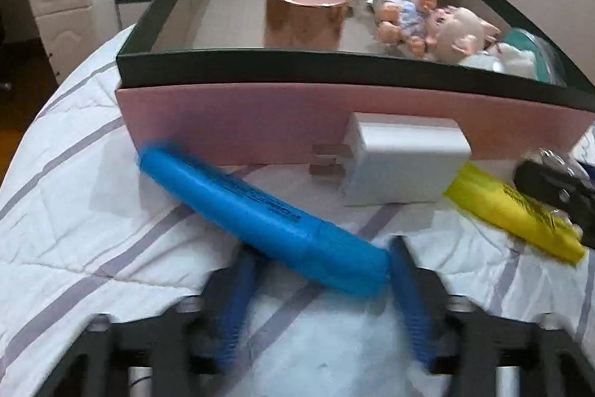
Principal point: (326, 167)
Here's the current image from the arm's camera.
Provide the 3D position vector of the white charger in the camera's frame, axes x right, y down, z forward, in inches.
(1.0, 0.0, 4.6)

